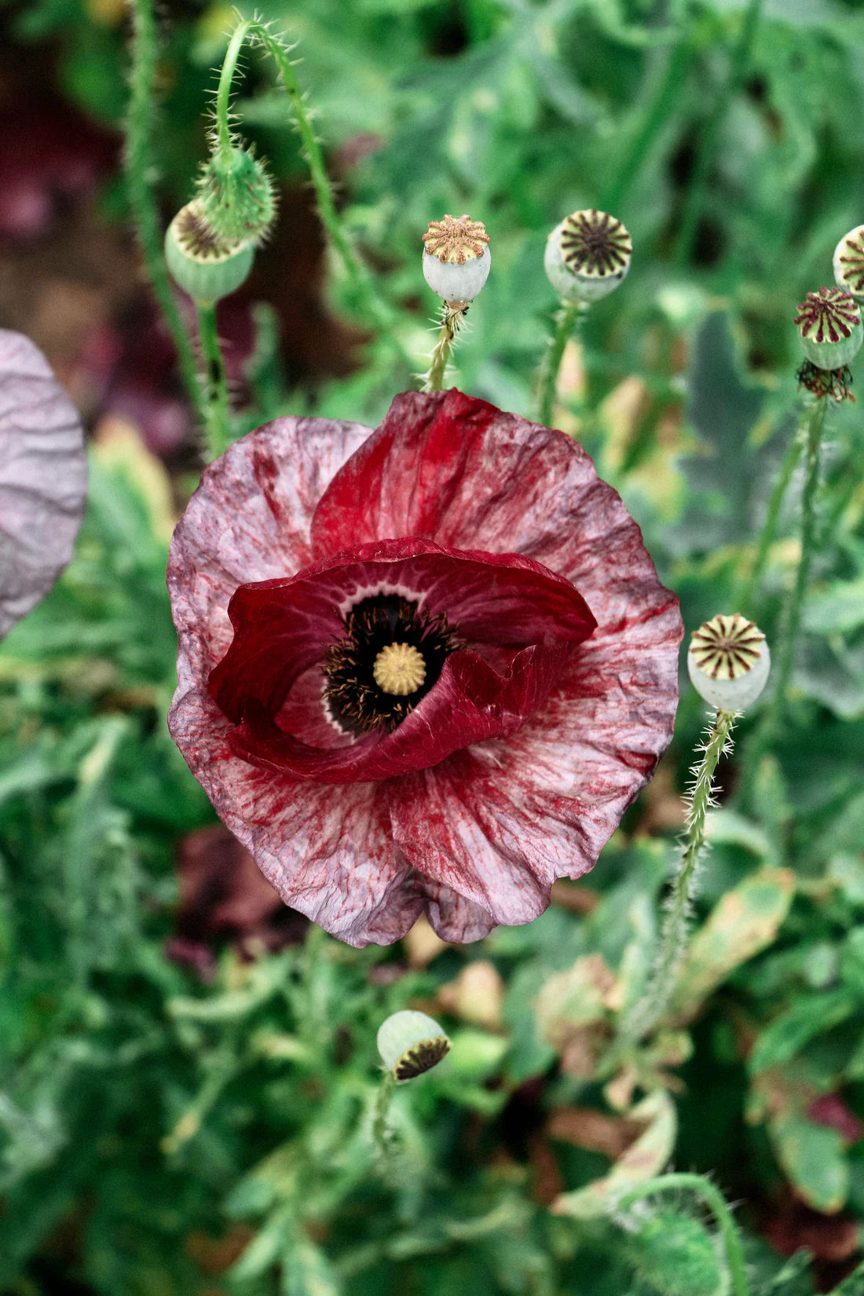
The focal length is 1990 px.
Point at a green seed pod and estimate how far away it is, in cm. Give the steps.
Pixel: (205, 257)
Edge pixels: (173, 218), (233, 291)
Apparent span = √((233 − 173)² + (291 − 218)²) = 94 px
Real span ≈ 1.4 cm
Depth = focal length × real span / apparent span = 1990 × 1.4 / 94 = 29.6 cm
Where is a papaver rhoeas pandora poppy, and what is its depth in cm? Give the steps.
Pixel: (417, 664)
Edge pixels: (359, 426), (483, 932)
Apparent span = √((483 − 359)² + (932 − 426)²) = 521 px
Real span ≈ 7.0 cm
Depth = focal length × real span / apparent span = 1990 × 7.0 / 521 = 26.7 cm
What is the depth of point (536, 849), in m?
0.26
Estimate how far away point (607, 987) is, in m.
0.35
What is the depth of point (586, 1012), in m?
0.35
